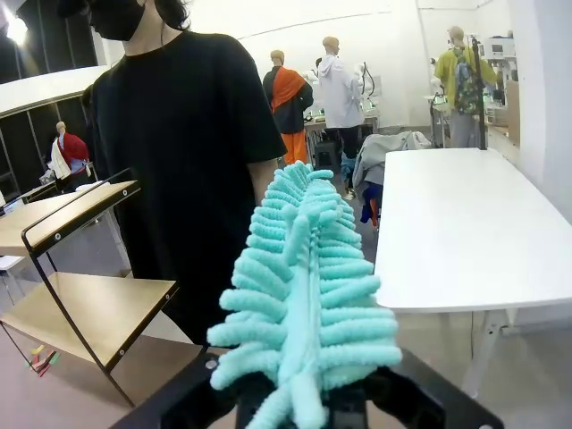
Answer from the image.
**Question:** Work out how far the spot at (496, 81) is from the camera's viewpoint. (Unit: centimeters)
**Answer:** Estimated at 207.9 cm.

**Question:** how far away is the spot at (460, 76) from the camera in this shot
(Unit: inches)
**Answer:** The camera is 97.5 in from the spot at (460, 76).

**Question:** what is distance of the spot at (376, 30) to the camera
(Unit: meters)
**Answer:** It's 4.730 m away.

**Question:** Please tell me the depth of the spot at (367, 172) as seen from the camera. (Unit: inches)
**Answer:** About 87.4 in.

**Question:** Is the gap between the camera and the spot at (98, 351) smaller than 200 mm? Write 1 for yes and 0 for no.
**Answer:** 0

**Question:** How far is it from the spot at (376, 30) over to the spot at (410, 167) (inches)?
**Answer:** My estimate is 186.7 in.

